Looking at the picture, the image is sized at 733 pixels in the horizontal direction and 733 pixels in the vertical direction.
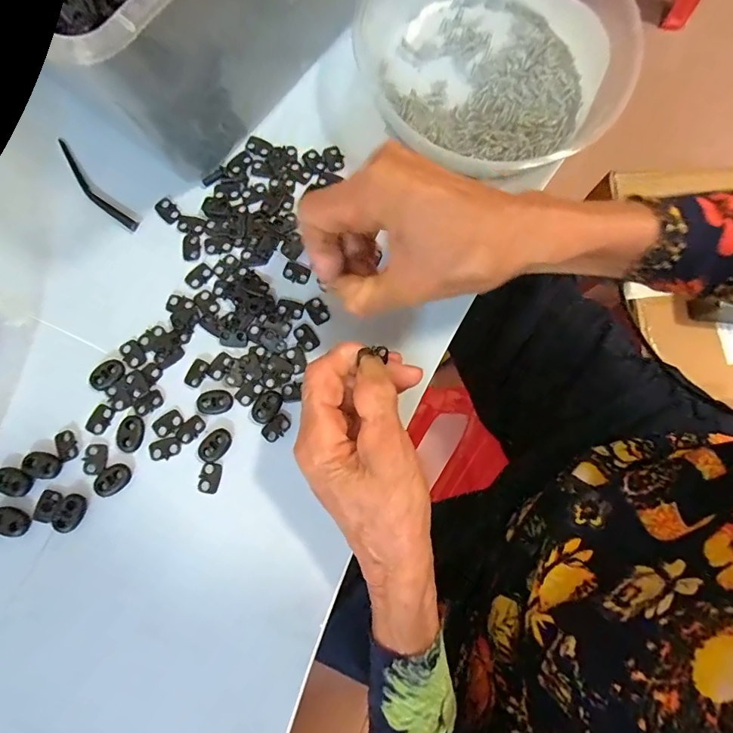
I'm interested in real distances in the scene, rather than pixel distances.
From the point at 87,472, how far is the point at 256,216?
195 mm

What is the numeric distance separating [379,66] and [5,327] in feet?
1.01

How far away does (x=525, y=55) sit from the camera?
335 mm

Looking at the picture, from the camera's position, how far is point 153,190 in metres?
0.31

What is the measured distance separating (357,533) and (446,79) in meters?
0.32

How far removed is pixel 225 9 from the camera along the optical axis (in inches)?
12.44

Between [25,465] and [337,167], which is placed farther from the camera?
[337,167]

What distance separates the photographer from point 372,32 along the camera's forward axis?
0.33m

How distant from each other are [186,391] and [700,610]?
0.30 meters

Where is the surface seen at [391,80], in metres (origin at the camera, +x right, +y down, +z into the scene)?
(0.018, -0.207, 0.329)

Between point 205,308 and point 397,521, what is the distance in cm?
18.3

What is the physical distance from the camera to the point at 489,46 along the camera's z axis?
33.9cm

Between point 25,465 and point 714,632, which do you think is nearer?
point 714,632

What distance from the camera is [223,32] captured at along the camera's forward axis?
31.7cm

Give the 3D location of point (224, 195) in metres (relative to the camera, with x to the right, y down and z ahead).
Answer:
(-0.099, -0.118, 0.314)

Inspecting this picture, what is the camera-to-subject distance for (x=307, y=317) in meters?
0.30

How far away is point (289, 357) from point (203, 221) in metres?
0.11

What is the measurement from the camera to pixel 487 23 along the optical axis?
343 millimetres

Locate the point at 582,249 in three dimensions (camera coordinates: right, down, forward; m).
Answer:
(0.107, -0.058, 0.224)

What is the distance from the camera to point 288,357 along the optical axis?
0.970 ft

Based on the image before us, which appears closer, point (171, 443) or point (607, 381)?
point (171, 443)

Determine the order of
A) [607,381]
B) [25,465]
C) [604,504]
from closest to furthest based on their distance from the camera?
[25,465] < [604,504] < [607,381]

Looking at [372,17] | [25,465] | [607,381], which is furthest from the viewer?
[607,381]
